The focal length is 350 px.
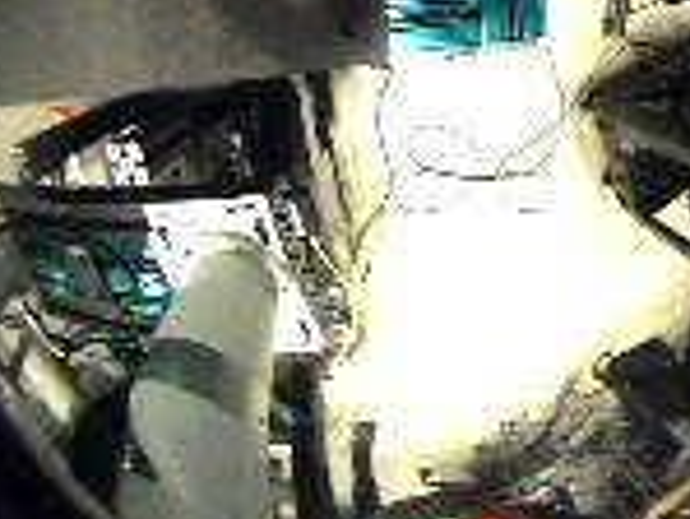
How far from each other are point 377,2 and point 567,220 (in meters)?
1.275

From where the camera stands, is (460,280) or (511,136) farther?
(460,280)

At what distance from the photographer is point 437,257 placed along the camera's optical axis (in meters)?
1.275

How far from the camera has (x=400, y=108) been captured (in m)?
0.951

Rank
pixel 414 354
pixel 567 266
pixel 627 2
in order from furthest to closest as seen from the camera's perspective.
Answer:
pixel 414 354 → pixel 567 266 → pixel 627 2

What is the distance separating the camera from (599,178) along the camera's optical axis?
3.486 ft

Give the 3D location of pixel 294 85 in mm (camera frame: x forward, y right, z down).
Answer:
(654, -115, -306)

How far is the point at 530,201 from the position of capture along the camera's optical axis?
111.8 centimetres

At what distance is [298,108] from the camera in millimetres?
683

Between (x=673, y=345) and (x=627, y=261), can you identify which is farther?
(x=673, y=345)

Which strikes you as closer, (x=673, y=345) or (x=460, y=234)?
(x=460, y=234)

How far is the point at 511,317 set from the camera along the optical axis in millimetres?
1476

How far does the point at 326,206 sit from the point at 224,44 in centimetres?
64.7

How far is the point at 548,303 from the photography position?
4.722ft

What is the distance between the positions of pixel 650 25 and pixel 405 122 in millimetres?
921

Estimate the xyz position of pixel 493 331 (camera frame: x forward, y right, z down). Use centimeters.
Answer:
(152.5, 57.5, 33.7)

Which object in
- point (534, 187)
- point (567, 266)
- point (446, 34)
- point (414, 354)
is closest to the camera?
point (446, 34)

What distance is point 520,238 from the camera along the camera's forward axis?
1222 mm

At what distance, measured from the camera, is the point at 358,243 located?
1214mm

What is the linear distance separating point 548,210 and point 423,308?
0.597 meters

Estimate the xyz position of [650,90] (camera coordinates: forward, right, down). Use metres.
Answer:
(0.644, 0.826, -0.390)

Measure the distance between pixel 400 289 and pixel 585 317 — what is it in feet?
2.968

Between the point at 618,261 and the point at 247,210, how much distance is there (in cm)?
157.2
